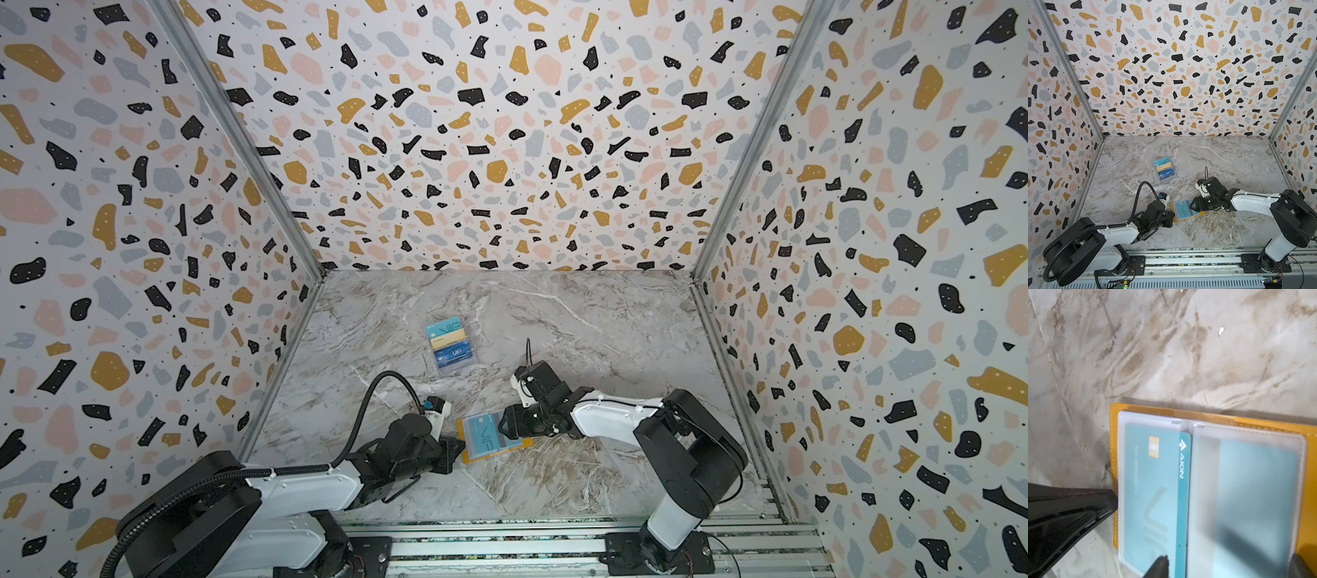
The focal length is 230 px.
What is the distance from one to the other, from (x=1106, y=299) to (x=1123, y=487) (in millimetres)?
126

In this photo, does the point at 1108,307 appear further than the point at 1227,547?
Yes

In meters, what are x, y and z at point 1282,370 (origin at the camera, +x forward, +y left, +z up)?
(0.089, -0.047, 0.026)

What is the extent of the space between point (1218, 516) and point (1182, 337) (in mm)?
92

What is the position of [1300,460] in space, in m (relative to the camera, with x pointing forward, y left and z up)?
(0.078, -0.049, -0.010)

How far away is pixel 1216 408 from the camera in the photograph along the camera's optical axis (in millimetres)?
115

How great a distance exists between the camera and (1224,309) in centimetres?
10.9

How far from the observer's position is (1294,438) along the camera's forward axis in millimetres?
79

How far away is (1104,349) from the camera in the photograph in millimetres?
186

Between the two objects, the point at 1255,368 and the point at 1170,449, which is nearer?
the point at 1255,368

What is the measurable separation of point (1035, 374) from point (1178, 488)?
231 millimetres

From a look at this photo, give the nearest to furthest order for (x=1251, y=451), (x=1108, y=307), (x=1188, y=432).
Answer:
(x=1251, y=451) < (x=1188, y=432) < (x=1108, y=307)

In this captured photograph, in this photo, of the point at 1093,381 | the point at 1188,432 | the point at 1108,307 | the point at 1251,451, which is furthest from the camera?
the point at 1093,381

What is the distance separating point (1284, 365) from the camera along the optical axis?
89 mm

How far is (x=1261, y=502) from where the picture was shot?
0.09 metres

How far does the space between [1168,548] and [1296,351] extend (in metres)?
0.12

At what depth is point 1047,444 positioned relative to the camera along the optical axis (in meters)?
0.27

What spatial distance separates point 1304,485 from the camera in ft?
0.25

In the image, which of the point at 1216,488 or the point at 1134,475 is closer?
the point at 1216,488

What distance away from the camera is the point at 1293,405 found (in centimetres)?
8.7

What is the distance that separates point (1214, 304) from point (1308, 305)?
0.156 feet

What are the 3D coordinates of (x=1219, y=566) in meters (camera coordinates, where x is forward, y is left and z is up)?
(0.106, -0.023, -0.061)
